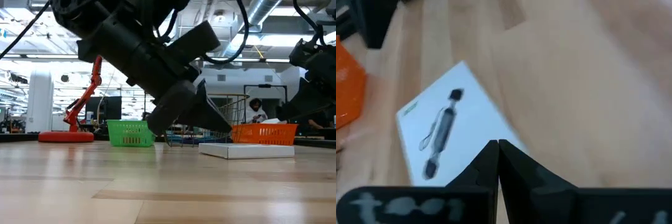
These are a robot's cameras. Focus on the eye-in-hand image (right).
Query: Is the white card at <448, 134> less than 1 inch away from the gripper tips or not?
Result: nope
